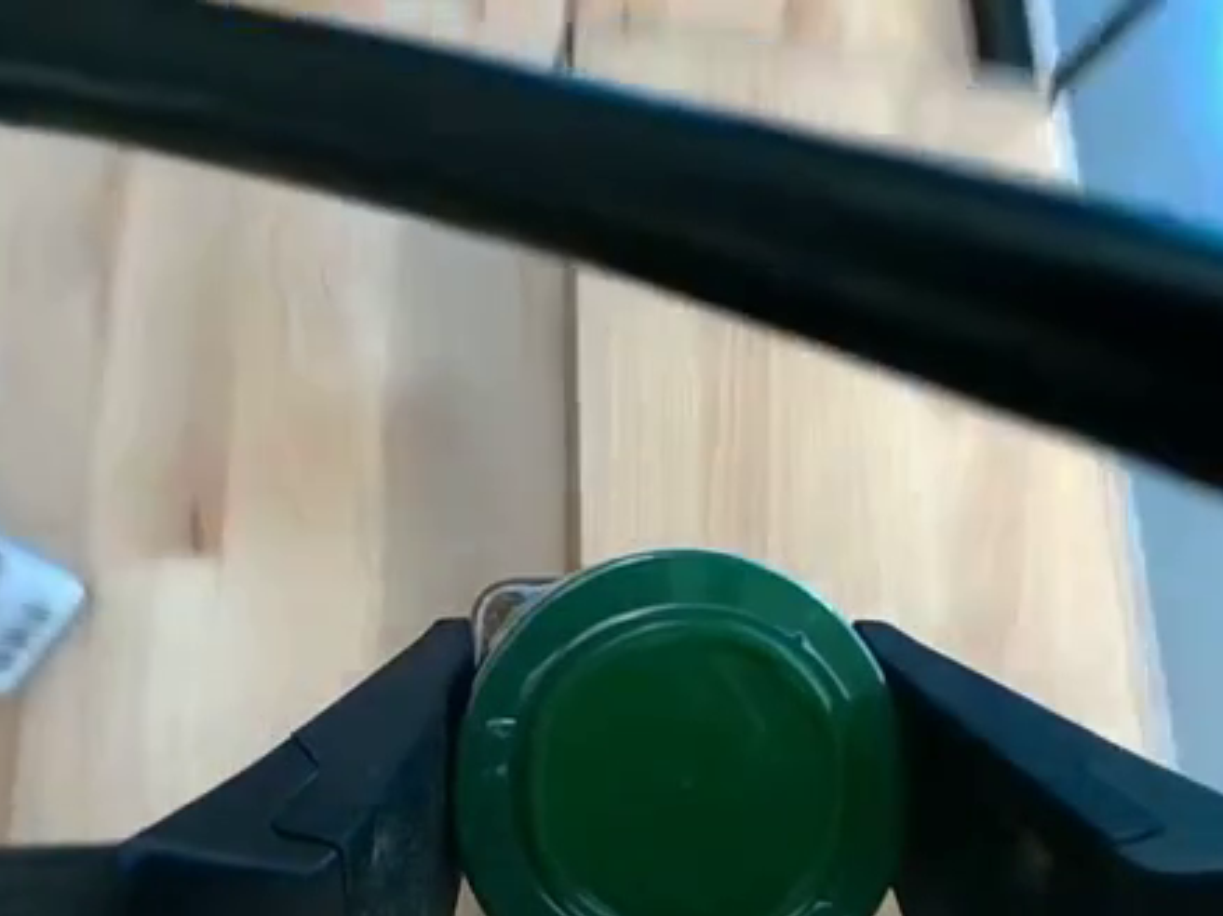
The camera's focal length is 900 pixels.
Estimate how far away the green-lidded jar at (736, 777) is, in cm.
8.5
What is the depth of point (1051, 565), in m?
0.31
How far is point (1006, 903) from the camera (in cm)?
7.0
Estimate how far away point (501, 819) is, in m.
0.08
